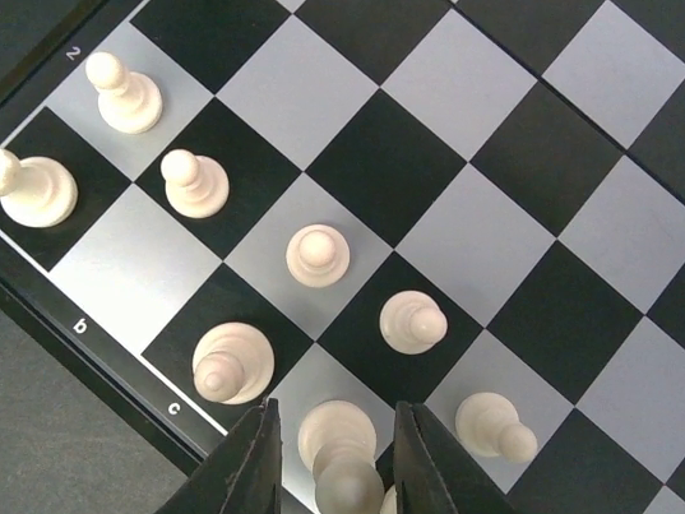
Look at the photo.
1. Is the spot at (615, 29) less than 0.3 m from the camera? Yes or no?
yes
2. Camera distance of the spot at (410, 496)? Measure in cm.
8.6
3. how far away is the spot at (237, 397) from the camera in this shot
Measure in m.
0.120
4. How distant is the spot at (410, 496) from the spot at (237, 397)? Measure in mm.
51
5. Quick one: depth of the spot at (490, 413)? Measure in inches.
4.8
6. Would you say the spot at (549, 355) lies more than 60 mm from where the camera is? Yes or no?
yes
